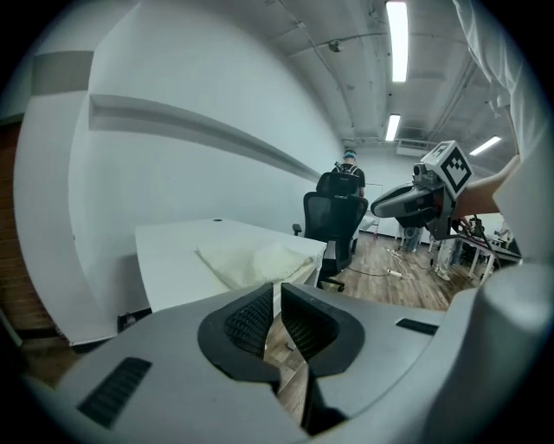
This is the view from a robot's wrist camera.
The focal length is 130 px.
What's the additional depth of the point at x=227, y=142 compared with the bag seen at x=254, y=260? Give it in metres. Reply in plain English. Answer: With the bag seen at x=254, y=260 set to zero depth, the point at x=227, y=142 sits at 0.76 m.
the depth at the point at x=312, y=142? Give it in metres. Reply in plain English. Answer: Seen from the camera, the point at x=312, y=142 lies at a depth of 2.09 m.
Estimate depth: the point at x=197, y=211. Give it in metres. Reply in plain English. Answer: In camera coordinates, the point at x=197, y=211 has a depth of 0.97 m.
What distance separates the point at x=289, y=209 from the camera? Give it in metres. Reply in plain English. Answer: In camera coordinates, the point at x=289, y=209 has a depth of 2.06 m.
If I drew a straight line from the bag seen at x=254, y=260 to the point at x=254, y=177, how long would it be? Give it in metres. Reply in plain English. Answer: The segment joining the bag seen at x=254, y=260 and the point at x=254, y=177 has a length of 1.24 m.
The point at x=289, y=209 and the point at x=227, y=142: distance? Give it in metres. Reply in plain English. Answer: The actual distance between the point at x=289, y=209 and the point at x=227, y=142 is close to 1.31 m.
